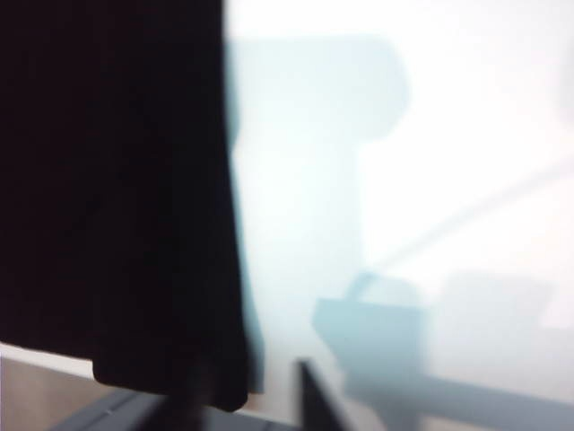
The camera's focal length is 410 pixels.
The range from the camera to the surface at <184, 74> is 13.3 cm.
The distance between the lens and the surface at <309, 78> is 12.0 cm.
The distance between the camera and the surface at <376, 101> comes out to 11.5 cm.
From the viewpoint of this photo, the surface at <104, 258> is 15.7 cm away.
